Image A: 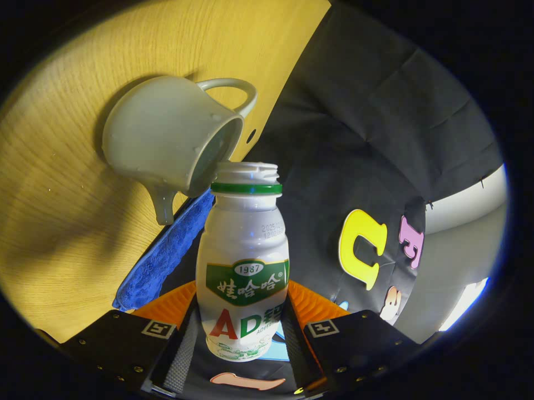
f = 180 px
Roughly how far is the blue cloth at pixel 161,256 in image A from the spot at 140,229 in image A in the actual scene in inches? around 2.9 inches
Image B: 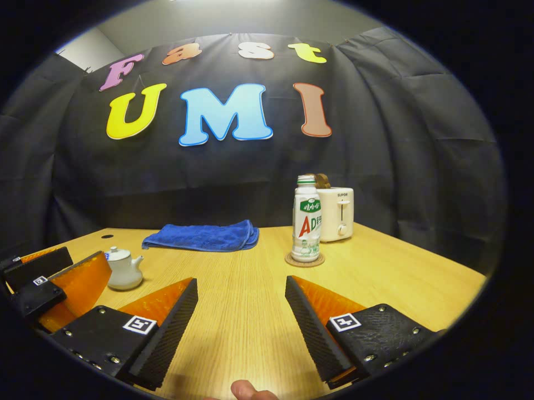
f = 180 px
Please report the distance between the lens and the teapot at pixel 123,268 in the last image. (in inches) around 7.7 inches
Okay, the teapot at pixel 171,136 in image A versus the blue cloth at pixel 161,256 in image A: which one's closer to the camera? the teapot
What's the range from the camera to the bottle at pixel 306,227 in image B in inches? around 13.9 inches
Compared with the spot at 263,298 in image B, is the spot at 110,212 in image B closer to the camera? no
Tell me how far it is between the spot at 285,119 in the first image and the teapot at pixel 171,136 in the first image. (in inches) around 24.8 inches
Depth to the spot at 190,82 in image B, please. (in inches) around 21.8 inches
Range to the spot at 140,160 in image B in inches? around 21.8 inches
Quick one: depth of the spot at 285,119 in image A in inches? around 23.7 inches
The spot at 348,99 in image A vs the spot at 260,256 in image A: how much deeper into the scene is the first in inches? around 20.3 inches
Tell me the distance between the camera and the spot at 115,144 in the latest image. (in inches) around 20.5 inches
